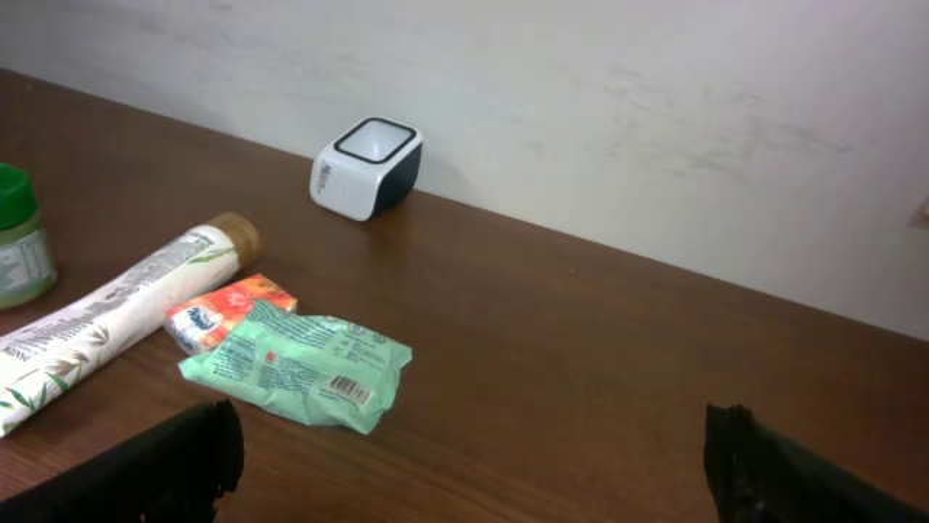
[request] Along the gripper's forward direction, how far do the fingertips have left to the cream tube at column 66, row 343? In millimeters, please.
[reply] 154 millimetres.
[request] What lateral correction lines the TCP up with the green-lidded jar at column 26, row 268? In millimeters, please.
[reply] 298 millimetres to the left.
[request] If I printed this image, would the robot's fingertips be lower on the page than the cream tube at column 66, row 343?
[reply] Yes.
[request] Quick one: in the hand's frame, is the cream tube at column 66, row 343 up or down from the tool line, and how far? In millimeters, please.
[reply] 87 millimetres down.
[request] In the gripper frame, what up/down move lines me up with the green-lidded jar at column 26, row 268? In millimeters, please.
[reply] 67 millimetres down.
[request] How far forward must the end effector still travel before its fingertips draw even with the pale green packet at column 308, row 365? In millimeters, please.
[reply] 164 millimetres.
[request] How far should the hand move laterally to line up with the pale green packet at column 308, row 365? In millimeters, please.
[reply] 95 millimetres to the left.
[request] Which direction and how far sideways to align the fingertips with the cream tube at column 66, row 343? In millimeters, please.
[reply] 232 millimetres to the left.
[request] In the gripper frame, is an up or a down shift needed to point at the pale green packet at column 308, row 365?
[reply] Down.
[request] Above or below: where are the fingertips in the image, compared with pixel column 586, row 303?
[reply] Below.
